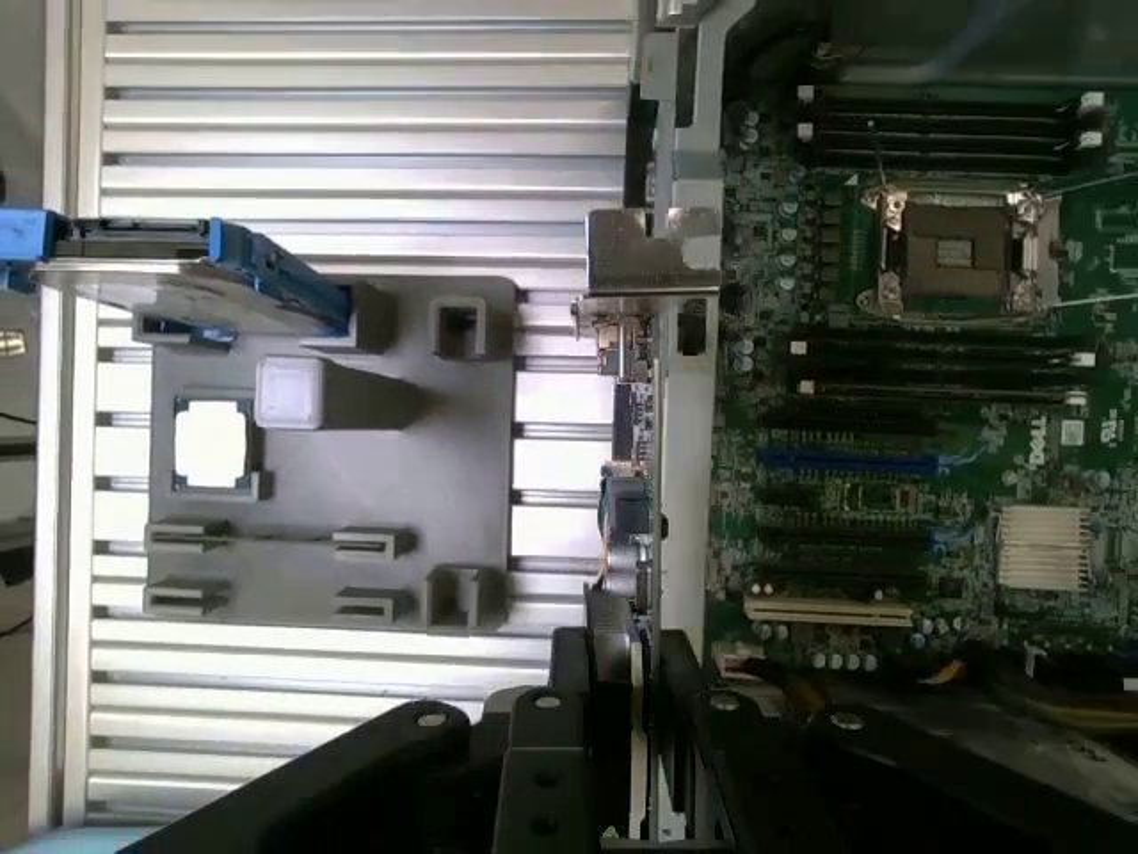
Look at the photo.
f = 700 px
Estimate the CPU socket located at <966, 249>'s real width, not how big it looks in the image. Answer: Somewhere near 8.5 centimetres.
